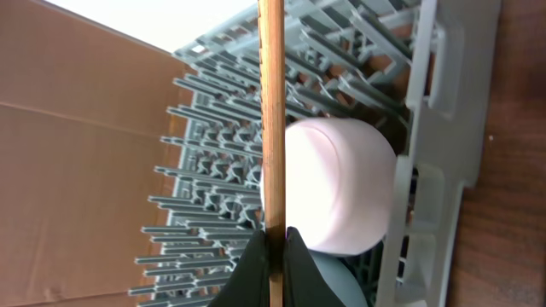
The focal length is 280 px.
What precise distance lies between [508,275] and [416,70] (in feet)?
0.496

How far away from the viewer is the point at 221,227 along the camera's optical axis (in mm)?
388

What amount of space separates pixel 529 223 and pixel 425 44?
13.7 centimetres

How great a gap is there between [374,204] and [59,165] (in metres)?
0.641

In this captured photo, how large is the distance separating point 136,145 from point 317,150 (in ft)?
1.906

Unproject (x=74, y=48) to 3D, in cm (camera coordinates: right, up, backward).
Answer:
(-41.4, 22.0, -58.0)

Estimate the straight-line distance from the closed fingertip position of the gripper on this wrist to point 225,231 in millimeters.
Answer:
286

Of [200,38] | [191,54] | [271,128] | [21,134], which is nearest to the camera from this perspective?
[271,128]

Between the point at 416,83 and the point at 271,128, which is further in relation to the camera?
the point at 416,83

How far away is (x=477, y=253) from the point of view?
0.644 feet

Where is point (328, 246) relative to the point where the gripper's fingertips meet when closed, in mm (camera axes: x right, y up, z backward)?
(42, -33, -103)

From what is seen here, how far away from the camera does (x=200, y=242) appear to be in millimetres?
467

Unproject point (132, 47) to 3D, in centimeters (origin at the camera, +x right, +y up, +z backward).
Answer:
(-32.4, 24.7, -64.7)

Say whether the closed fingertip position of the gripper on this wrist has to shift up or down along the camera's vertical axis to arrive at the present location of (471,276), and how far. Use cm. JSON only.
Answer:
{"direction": "down", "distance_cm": 5.5}

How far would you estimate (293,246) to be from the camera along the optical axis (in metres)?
0.078

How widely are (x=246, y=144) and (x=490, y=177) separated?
0.928 ft

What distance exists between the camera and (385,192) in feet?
0.622

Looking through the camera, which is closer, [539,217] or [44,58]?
[539,217]

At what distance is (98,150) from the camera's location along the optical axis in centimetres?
61.6

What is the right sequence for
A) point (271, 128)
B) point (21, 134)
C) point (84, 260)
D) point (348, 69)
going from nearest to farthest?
1. point (271, 128)
2. point (348, 69)
3. point (21, 134)
4. point (84, 260)

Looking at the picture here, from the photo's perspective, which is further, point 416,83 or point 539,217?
point 539,217

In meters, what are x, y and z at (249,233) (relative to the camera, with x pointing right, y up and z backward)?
(-0.027, -0.107, -0.364)

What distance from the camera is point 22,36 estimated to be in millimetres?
530

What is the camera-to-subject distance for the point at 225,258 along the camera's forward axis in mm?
391

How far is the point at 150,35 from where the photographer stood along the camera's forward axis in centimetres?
63.4

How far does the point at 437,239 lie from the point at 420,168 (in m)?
0.045

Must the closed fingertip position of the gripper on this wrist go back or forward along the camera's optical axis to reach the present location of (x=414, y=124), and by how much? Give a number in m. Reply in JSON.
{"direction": "forward", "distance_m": 0.056}
